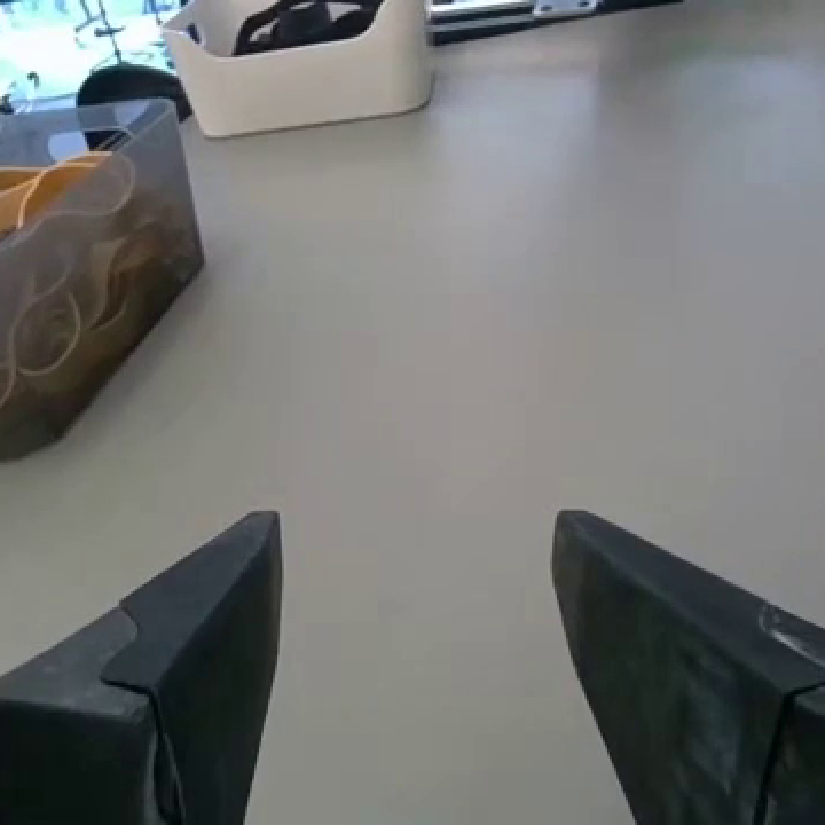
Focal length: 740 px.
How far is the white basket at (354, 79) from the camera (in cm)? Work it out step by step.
Physical size ≈ 18.3 cm
Opposite edges: (177, 68), (429, 68)
Size in pixels = 429 - 177 = 252 px
Depth = focal length · physical size / size in pixels = 740 · 18.3 / 252 = 53.7 cm
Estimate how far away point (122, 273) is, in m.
0.352
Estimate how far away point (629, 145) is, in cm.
41.6
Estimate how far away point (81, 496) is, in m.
0.281
